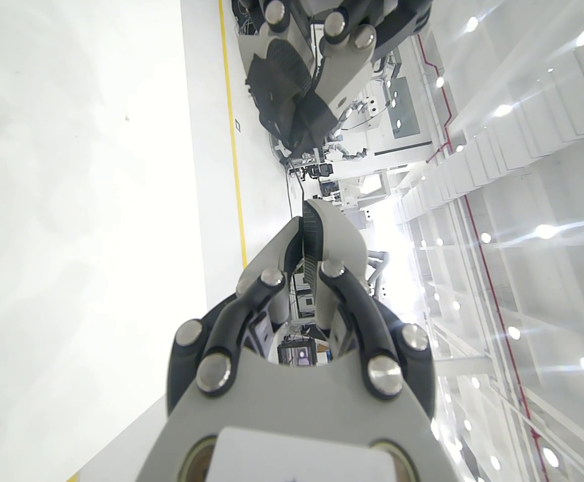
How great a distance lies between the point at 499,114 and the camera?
336.9 centimetres

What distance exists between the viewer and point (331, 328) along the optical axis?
0.094 m

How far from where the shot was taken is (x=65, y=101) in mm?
295

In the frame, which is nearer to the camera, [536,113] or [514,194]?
[536,113]

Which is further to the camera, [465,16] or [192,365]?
[465,16]

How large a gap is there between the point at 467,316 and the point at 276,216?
17.734 feet

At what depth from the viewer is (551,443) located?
3860 millimetres

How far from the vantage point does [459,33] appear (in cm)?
383.1

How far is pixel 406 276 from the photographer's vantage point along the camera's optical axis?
6.473 m

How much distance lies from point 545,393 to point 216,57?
7.210 meters

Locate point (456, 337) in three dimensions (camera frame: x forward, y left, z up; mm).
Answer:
(5779, -4156, -2360)

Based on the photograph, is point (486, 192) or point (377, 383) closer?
point (377, 383)

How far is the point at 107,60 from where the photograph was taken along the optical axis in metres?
0.356

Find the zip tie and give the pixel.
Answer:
(289, 197)

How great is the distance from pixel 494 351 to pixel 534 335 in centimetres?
105.8

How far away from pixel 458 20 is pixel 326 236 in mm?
6580

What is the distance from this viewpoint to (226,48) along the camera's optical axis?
2.555 m

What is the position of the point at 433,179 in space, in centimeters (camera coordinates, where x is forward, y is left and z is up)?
(500.3, -336.5, 148.2)
